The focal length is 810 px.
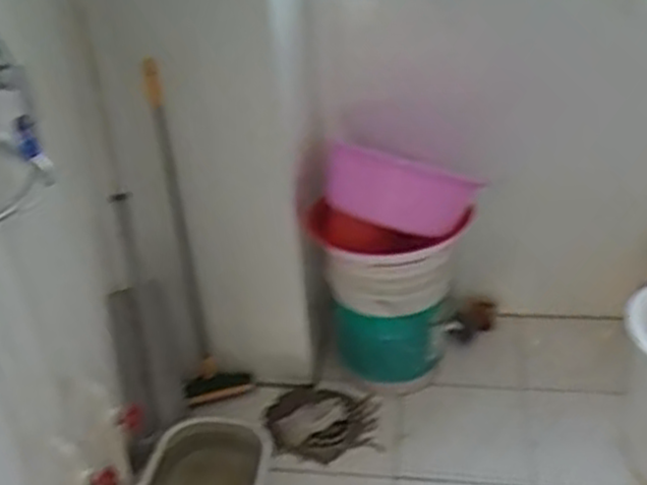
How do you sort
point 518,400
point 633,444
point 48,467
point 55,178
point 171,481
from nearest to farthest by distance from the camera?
point 55,178
point 48,467
point 171,481
point 633,444
point 518,400

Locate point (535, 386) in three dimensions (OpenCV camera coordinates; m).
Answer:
(0.546, 0.371, 2.114)

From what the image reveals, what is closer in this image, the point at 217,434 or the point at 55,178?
the point at 55,178

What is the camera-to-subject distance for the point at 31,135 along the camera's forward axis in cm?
121.6

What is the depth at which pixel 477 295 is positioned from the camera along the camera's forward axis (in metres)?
2.267

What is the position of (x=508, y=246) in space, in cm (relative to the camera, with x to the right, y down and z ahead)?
(50.4, 1.1, 222.2)

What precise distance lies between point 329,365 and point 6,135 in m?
1.121

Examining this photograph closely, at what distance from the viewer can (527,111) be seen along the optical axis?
206.1 centimetres

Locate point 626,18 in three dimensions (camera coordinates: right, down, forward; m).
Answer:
(0.687, -0.508, 1.822)

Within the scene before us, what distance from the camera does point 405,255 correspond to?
1.818 m

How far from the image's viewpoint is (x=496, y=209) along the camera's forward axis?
2183 mm

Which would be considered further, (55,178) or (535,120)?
(535,120)

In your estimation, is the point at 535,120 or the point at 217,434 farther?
the point at 535,120

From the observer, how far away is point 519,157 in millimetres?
2126

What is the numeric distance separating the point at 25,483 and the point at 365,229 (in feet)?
2.868

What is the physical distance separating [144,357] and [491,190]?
996mm

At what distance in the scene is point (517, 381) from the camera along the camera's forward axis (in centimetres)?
212.9

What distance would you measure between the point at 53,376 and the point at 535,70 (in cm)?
132.3

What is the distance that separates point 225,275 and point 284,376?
311 mm

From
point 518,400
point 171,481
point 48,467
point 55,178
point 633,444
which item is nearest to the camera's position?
point 55,178

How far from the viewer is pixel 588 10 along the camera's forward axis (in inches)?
73.39

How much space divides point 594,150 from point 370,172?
64.6 cm

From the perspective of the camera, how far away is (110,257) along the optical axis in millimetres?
1754
